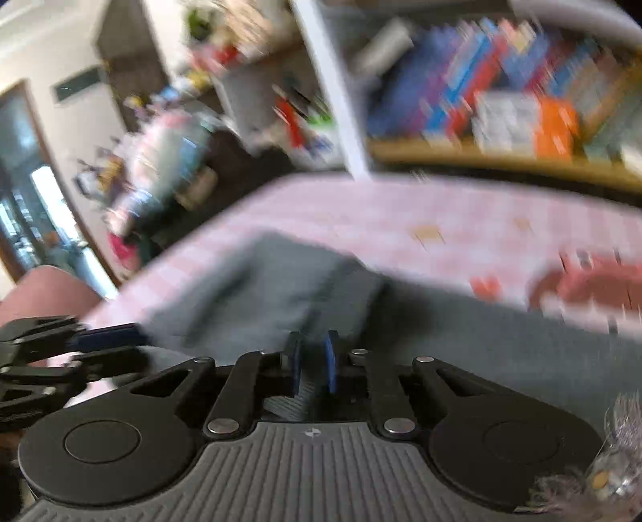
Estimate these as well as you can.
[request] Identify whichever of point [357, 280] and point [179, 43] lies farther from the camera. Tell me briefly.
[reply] Point [179, 43] is deeper.
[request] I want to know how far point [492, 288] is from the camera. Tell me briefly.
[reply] About 0.212 m from the camera.
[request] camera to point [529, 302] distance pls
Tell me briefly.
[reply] 0.184 m or so.
